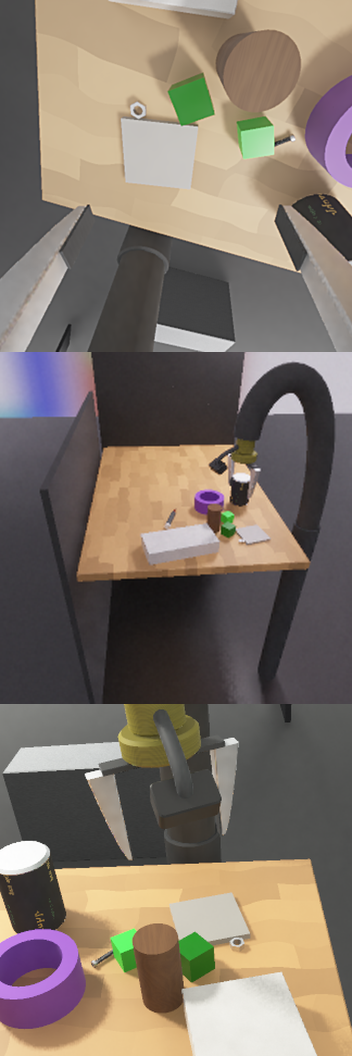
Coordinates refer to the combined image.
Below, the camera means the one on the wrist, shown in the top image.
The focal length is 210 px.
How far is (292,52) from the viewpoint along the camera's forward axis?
129mm

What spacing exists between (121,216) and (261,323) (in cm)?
252.0

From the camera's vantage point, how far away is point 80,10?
8.02 inches

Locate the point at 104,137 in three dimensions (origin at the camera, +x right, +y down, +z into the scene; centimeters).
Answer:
(-8.8, -4.7, 27.1)

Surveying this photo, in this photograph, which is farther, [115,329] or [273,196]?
[273,196]

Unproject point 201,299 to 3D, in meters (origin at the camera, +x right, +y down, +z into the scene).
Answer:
(0.196, 0.955, 1.645)

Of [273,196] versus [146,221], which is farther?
[146,221]

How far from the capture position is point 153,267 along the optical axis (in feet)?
1.096

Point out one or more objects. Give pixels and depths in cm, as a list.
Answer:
- bolt (285, 140): 24.2 cm
- cube (192, 99): 20.1 cm
- cylinder (259, 69): 13.5 cm
- nut (135, 112): 24.5 cm
- can (348, 239): 21.4 cm
- tile (158, 152): 26.5 cm

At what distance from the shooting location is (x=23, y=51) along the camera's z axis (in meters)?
1.026

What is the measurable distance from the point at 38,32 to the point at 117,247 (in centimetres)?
170.2

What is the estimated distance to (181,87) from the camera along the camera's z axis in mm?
197

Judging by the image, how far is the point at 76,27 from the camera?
0.694 feet

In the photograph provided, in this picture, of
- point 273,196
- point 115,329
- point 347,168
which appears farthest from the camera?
point 273,196

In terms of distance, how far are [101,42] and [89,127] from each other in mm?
94

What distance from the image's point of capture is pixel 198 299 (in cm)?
163.9

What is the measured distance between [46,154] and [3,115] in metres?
1.232

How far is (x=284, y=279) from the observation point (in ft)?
5.740
